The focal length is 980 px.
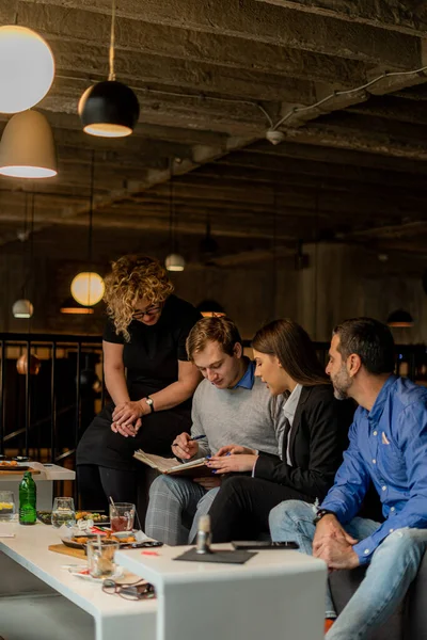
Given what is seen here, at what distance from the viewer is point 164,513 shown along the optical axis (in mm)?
4258

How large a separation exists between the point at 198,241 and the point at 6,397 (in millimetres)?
3951

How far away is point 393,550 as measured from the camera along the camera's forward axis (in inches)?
118

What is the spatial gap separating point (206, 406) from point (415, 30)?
7.66 feet

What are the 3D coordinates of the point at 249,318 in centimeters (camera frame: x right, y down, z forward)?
(61, -3, 1661)

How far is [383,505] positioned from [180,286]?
1293 centimetres

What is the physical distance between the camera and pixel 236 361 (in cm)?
430

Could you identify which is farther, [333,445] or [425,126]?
[425,126]

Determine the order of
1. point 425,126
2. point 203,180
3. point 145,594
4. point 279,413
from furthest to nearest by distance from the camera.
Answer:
point 203,180, point 425,126, point 279,413, point 145,594

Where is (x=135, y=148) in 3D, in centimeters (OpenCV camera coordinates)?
(-69, -150, 854)

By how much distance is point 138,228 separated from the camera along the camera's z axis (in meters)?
14.4

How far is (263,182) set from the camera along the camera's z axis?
10.5m

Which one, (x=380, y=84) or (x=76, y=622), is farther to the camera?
(x=380, y=84)

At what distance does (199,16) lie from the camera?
495cm

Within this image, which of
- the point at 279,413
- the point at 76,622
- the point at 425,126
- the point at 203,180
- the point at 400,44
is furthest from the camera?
the point at 203,180

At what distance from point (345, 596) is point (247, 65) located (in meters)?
3.45

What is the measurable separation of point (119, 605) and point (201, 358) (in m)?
1.91

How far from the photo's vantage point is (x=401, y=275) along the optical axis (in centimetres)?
1584

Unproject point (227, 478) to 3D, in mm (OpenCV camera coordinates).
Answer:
(57, 622, 3830)

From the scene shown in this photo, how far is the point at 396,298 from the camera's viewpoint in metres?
15.8

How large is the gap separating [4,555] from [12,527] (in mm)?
321

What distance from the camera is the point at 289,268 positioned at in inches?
637

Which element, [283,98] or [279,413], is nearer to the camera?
[279,413]
